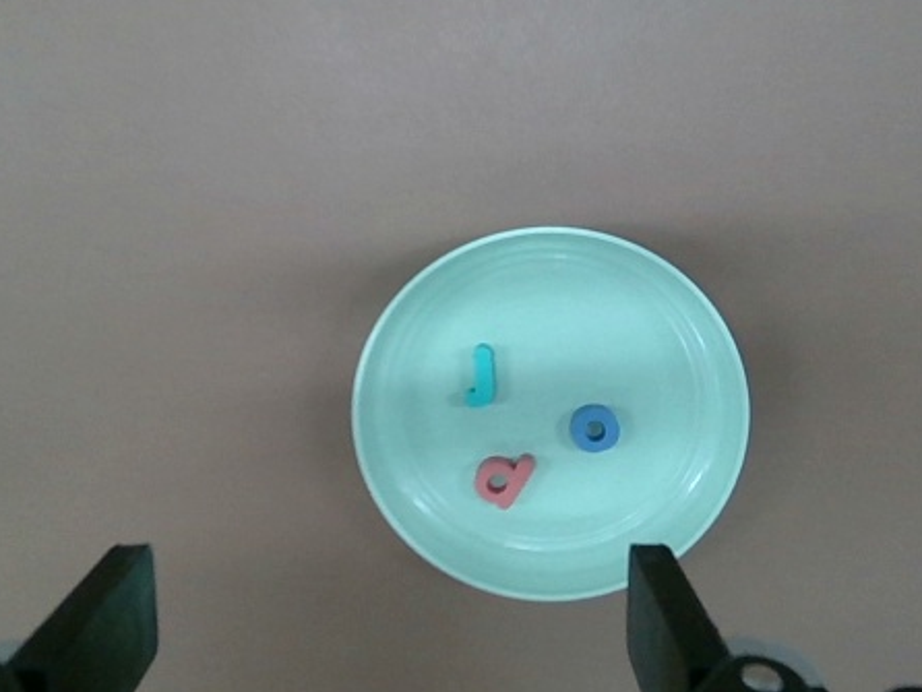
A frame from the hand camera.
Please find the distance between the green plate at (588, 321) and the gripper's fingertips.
about 264 mm

